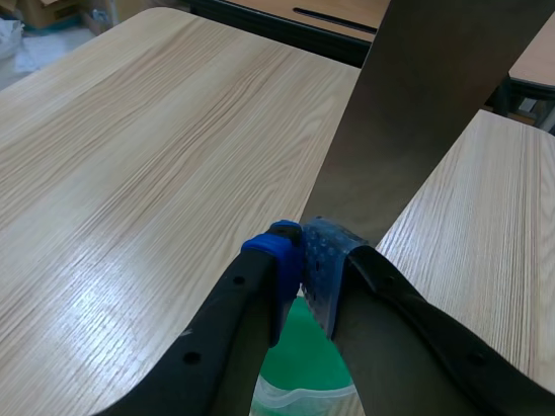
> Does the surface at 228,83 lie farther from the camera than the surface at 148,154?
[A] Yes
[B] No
[A] Yes
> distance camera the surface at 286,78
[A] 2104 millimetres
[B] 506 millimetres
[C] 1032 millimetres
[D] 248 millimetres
[B] 506 millimetres
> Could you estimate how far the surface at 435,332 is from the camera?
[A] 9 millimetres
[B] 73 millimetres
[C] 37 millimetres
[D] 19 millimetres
[B] 73 millimetres
